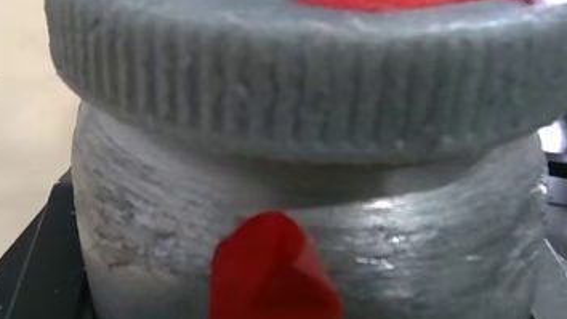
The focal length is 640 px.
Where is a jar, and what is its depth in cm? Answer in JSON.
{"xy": [442, 268], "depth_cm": 5.6}
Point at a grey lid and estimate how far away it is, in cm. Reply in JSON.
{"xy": [279, 79], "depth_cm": 5.4}
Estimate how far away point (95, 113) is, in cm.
6.1
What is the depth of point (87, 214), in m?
0.062
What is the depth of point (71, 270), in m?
0.066
